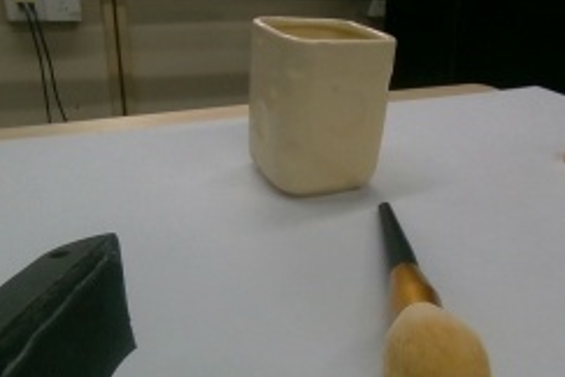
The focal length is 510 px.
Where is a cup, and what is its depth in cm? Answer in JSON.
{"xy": [322, 103], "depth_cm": 32.1}
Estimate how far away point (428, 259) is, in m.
0.304
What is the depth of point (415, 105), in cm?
59.2
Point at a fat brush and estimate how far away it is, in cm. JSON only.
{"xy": [424, 343], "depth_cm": 18.5}
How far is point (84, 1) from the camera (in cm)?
131.0
